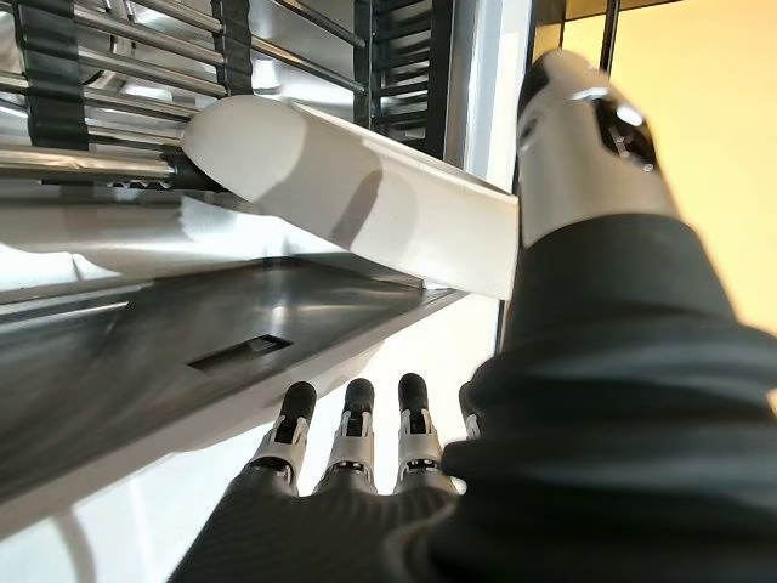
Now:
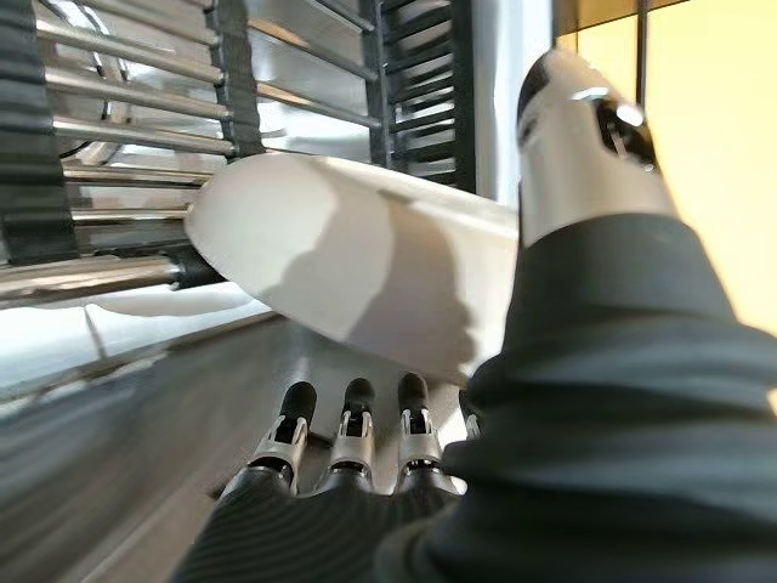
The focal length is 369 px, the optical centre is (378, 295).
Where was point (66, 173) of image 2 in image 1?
[85, 94]
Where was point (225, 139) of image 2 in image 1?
[218, 83]
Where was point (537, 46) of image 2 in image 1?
[513, 33]
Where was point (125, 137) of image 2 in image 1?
[133, 70]
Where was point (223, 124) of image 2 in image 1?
[218, 70]
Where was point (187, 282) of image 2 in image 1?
[179, 181]
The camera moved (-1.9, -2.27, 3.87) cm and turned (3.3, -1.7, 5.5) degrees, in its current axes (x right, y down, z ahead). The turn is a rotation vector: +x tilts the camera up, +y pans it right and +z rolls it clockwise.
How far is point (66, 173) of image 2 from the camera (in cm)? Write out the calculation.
Same point in image 1: (85, 94)
Lens distortion: small
Without the rotation = (85, 94) rotated by (-3.3, 1.7, -5.5) degrees = (94, 152)
Disparity in x = 94 - 66 = 28 px
Pixels from centre = 94 - 378 = -284 px
Depth = (focal length × move right - pixels from centre × move ahead) / disparity = (369 × (-1.9) - (-284) × 3.87) / 28 = (-701.1 - (-1099.08)) / 28 = 397.98 / 28 = 14.2 cm
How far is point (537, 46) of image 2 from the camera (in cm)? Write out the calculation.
Same point in image 1: (513, 33)
Lens distortion: small
Without the rotation = (513, 33) rotated by (-3.3, 1.7, -5.5) degrees = (496, 50)
Disparity in x = 496 - 537 = -41 px
Pixels from centre = 496 - 378 = 118 px
Depth = (focal length × move right - pixels from centre × move ahead) / disparity = (369 × (-1.9) - 118 × 3.87) / (-41) = (-701.1 - 456.66) / (-41) = -1157.76 / (-41) = 28.2 cm
